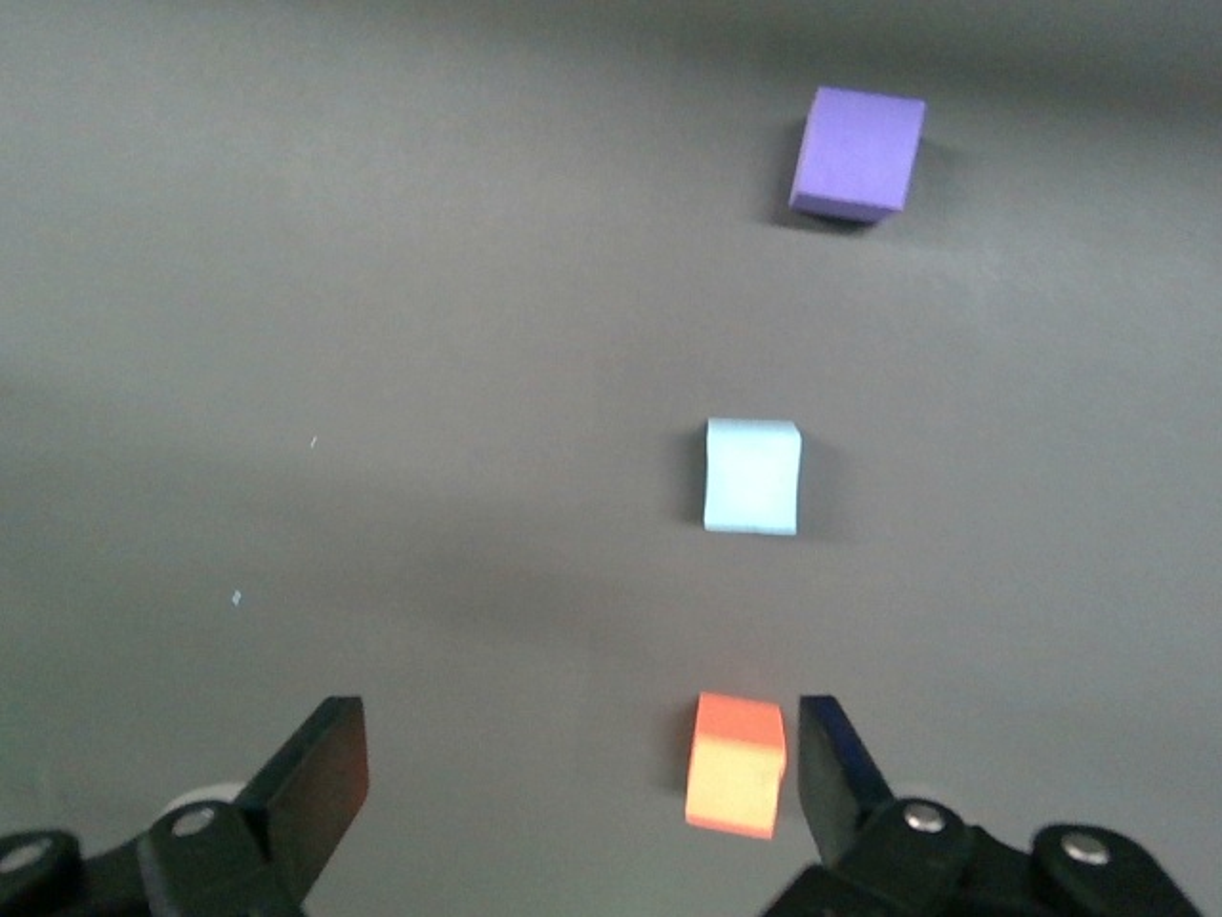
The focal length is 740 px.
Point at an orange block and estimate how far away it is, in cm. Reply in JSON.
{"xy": [737, 767], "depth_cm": 50.6}
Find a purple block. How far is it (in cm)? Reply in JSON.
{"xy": [858, 149], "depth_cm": 43.4}
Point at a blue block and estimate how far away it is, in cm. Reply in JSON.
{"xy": [753, 476], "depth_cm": 49.2}
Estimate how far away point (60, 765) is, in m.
0.657
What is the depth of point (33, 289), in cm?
58.2
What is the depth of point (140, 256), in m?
0.564
